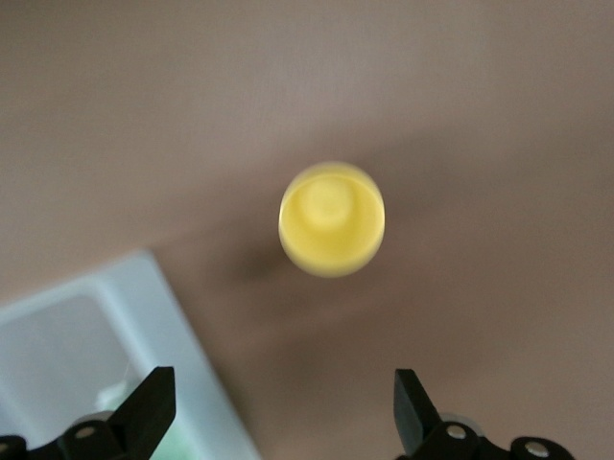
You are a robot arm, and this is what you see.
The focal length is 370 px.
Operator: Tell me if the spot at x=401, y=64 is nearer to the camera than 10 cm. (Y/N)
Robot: N
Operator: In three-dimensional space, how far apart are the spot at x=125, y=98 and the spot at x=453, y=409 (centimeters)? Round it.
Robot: 47
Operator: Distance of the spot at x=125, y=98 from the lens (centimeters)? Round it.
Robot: 32
